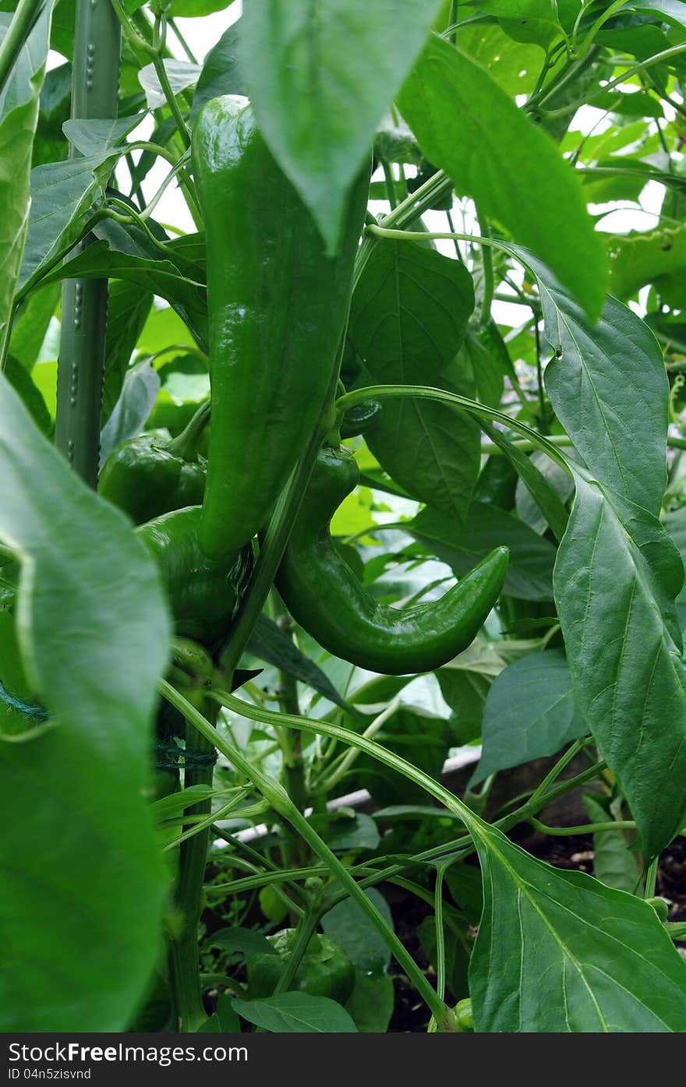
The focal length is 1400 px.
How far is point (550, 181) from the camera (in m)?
0.39
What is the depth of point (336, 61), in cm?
34.1
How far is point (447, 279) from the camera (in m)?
0.66
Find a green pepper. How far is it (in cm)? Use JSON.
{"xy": [261, 316], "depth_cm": 48.3}
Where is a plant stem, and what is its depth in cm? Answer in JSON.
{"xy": [310, 836], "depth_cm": 51.5}
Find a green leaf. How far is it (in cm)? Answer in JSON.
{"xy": [503, 167], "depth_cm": 40.3}
